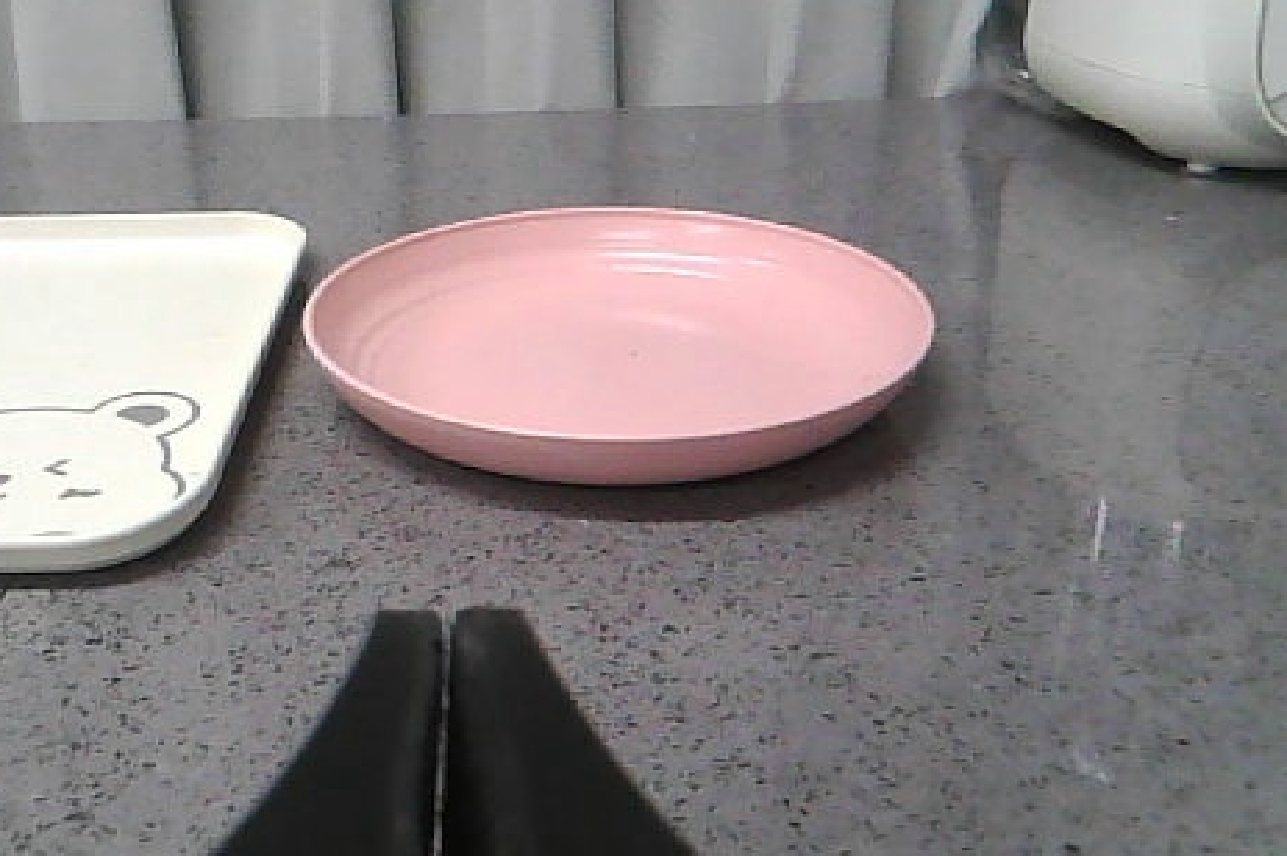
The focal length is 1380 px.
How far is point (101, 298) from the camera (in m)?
0.527
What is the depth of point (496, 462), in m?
0.377
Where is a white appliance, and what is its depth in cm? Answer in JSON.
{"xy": [1182, 23], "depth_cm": 60.5}
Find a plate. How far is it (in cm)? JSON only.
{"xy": [565, 343], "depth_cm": 47.1}
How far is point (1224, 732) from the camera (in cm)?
29.0
